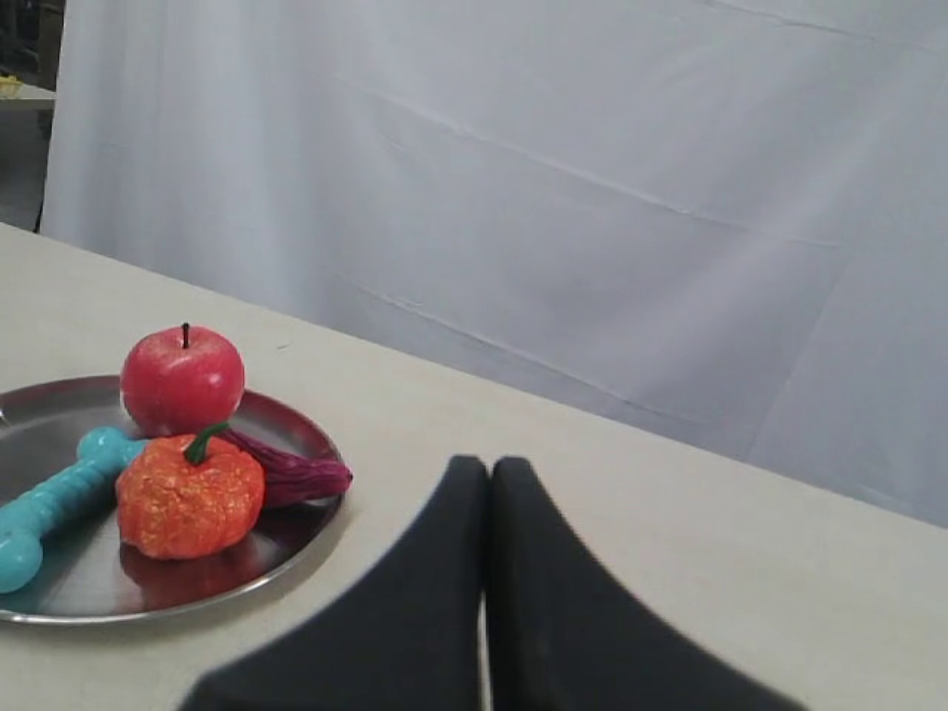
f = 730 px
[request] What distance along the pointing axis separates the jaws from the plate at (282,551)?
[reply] It's 10.2 in.
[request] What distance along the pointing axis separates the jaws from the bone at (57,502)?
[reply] It's 10.0 in.
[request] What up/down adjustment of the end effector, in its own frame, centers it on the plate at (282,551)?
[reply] Move 8.0 in down.
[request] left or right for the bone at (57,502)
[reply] It's left for the bone at (57,502).
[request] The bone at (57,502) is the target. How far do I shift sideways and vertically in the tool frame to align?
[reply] Move 9.1 in left and 6.4 in down.
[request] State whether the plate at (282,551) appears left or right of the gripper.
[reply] I'd say left.
